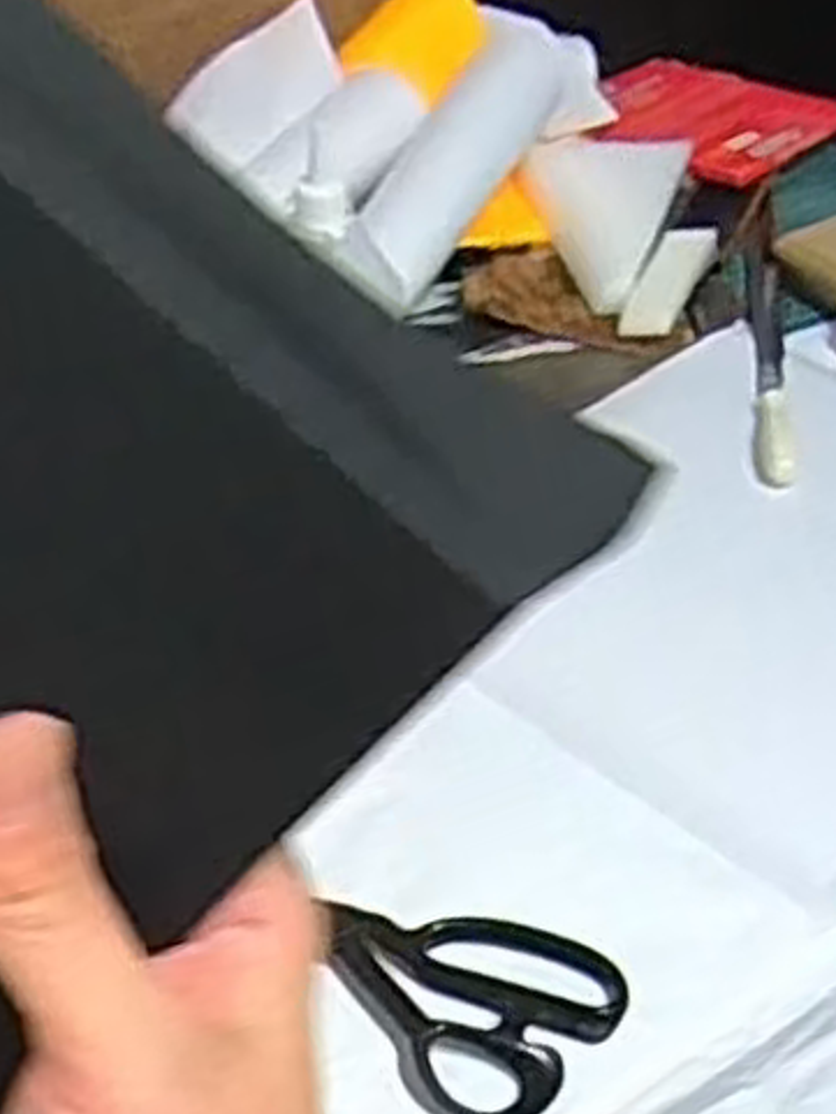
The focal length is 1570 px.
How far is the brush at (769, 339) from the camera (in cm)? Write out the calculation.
Opposite edges: (762, 190), (777, 489)
Actual span across the line of sight ≈ 18.0 cm
Span in the image = sqrt((777 - 762)^2 + (489 - 190)^2) = 299 px
Depth = focal length * actual span / span in the image = 1570 * 18.0 / 299 = 94.5 cm
